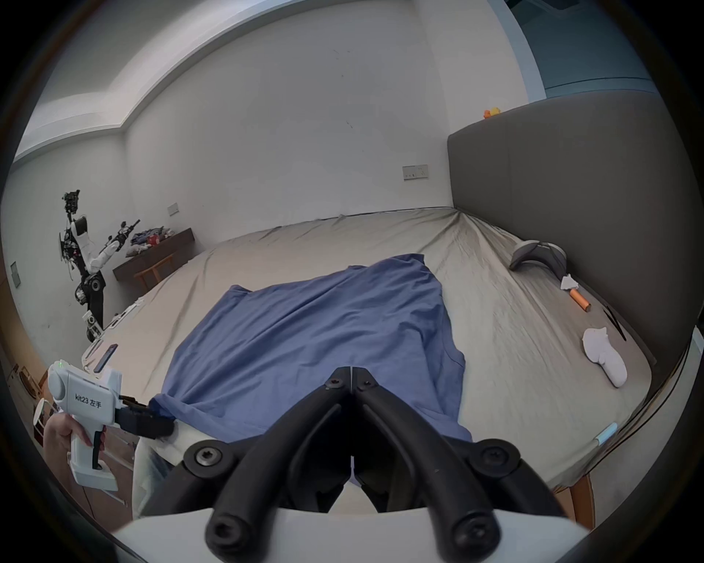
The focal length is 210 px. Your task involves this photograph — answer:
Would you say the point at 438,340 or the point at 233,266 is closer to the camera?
the point at 438,340

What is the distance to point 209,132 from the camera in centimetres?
113.1

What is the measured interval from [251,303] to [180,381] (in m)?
0.293

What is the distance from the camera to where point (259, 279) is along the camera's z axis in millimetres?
695

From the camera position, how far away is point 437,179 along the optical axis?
4.098 ft

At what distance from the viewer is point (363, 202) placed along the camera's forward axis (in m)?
1.384

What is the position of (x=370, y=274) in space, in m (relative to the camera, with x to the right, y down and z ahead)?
(0.046, -0.017, 0.513)

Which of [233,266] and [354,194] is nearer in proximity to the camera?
[233,266]

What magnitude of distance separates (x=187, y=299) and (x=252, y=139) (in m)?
1.240

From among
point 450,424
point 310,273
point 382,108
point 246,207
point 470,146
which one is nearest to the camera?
point 450,424

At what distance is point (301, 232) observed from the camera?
1200 mm

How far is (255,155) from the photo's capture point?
4.097ft

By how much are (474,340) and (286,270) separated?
24.68 inches

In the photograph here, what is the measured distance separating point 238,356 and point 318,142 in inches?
54.50

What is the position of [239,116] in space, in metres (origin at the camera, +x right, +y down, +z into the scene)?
(-0.849, -1.251, 1.084)

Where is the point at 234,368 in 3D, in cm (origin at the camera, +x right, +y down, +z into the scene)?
(-22.0, 16.3, 32.7)

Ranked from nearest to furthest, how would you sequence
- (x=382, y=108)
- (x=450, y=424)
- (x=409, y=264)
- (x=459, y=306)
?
(x=450, y=424) → (x=459, y=306) → (x=409, y=264) → (x=382, y=108)

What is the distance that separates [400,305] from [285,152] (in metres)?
1.392

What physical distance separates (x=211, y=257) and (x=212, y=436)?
4.227ft

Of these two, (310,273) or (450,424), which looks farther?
(310,273)

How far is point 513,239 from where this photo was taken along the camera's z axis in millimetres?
630

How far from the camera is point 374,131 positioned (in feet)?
3.723

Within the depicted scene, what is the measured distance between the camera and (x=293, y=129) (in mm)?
1156
